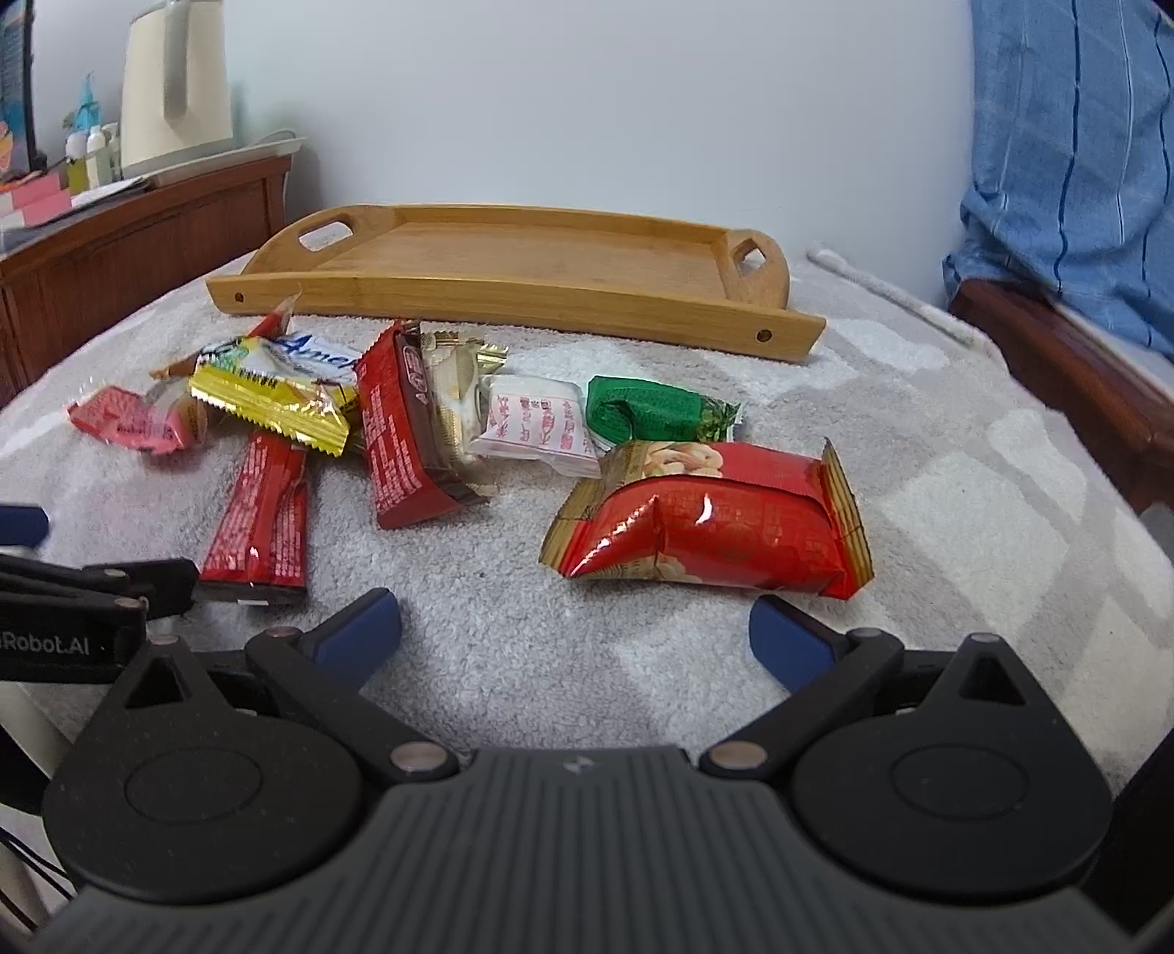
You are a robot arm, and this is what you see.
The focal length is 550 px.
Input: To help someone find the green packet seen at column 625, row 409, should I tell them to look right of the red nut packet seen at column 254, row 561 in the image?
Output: yes
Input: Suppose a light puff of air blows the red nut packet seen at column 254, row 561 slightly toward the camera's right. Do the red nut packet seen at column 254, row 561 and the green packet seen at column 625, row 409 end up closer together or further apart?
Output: closer together
